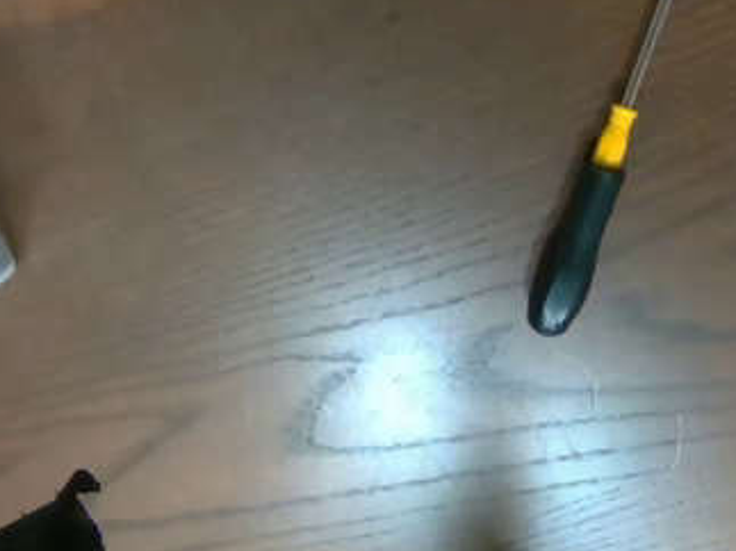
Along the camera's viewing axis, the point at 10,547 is 8.3 cm out.
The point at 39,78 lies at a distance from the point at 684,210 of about 27.5 cm.
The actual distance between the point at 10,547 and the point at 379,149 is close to 24.5 cm.
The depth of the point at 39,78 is 32.8 cm.
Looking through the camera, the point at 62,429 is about 39.3 cm away.
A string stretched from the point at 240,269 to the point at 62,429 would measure 13.7 cm.
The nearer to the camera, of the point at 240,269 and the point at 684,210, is the point at 684,210.
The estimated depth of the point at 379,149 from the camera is 31.0 cm.
